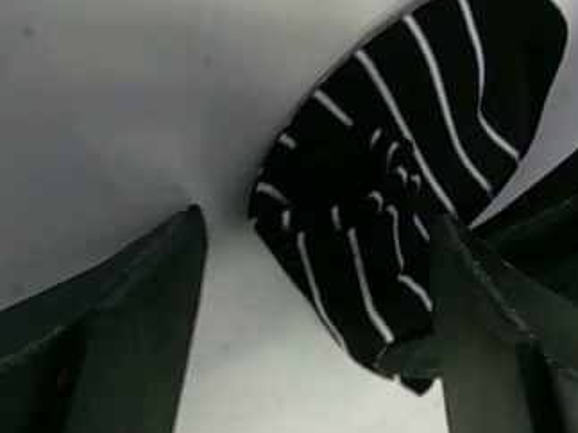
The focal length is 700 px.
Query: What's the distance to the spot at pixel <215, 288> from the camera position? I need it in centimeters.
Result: 17.0 cm, roughly.
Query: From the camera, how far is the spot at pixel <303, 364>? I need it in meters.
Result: About 0.211 m.
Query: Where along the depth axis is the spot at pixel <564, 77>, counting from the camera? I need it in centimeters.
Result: It's 21.3 cm away.
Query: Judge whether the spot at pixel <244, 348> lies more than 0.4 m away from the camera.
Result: no
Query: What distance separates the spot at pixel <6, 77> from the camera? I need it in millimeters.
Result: I'd say 114 mm.
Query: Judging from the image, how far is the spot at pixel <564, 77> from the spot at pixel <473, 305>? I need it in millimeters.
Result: approx 140 mm
